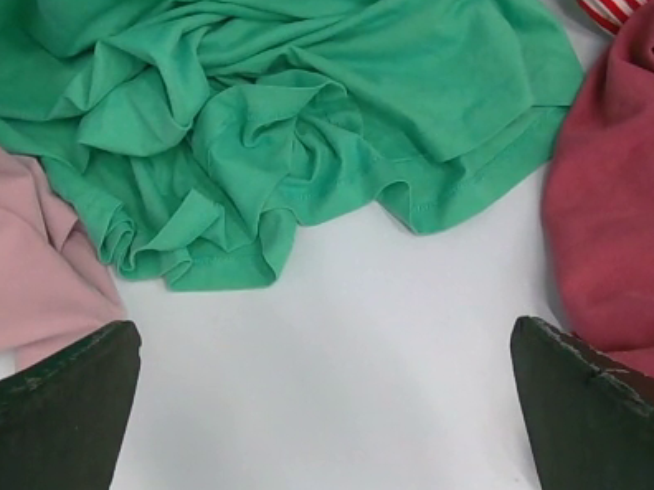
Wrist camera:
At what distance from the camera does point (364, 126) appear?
approx. 40.1 centimeters
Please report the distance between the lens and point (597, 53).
approx. 42.1 centimeters
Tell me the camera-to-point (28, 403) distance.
approx. 9.6 centimeters
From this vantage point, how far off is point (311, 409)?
approx. 35.9 centimeters
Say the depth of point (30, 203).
approx. 36.6 centimeters
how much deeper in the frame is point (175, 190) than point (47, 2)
approx. 5.6 centimeters
